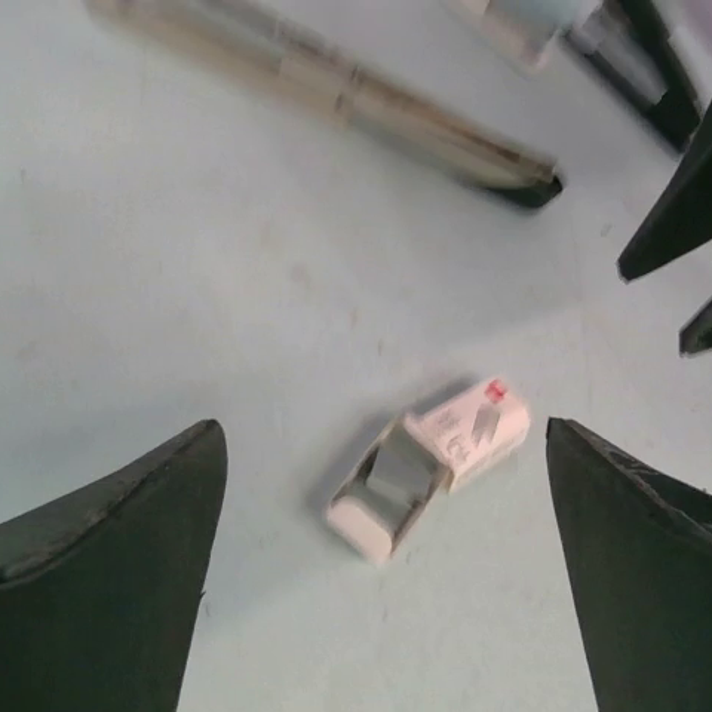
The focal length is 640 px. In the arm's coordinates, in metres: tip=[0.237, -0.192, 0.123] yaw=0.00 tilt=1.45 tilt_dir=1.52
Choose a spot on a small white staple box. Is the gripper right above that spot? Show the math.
Small white staple box: at (433, 448)
Going straight down, the gripper lands at: (262, 558)
Gap right in the picture ~ 0.066 m
Gap up in the picture ~ 0.050 m
Picture right, in the arm's axes = (cos(yaw), sin(yaw)) = (cos(0.00), sin(0.00)) = (1.000, 0.000)
Picture up, in the arm's axes = (-sin(yaw), cos(yaw)) = (0.000, 1.000)
Move = gap right * picture right + gap up * picture up = 0.066 * (1.000, 0.000) + 0.050 * (0.000, 1.000) = (0.066, 0.050) m
New position = tip + move = (0.237, -0.192) + (0.066, 0.050) = (0.303, -0.142) m
Distance to move = sqrt(0.066**2 + 0.050**2) = 0.083 m
Lined up (within 0.02 m)? 0.083 >= 0.02, so no
